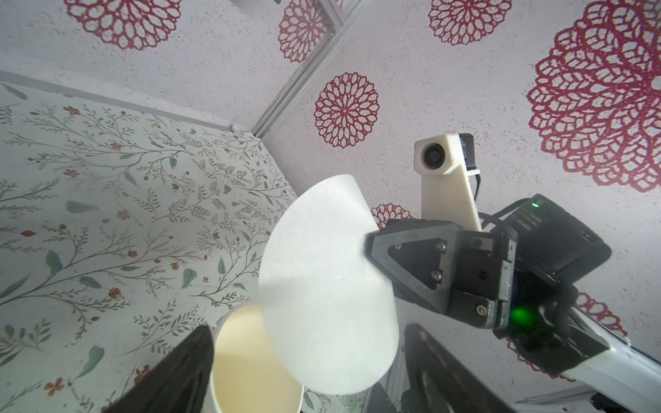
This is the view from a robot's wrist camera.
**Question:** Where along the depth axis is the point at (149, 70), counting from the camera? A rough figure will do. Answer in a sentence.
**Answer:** From where the picture was taken, the point at (149, 70) is about 48 cm away.

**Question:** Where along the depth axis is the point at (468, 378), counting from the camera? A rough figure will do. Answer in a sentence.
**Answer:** From where the picture was taken, the point at (468, 378) is about 6 cm away.

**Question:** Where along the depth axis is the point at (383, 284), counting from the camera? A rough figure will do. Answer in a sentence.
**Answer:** From where the picture was taken, the point at (383, 284) is about 15 cm away.

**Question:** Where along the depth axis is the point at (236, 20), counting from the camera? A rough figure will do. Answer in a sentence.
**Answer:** From where the picture was taken, the point at (236, 20) is about 50 cm away.

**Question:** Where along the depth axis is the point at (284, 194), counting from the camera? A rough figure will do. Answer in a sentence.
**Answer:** From where the picture was taken, the point at (284, 194) is about 68 cm away.

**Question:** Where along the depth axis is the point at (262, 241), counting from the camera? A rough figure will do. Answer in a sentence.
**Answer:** From where the picture was taken, the point at (262, 241) is about 50 cm away.

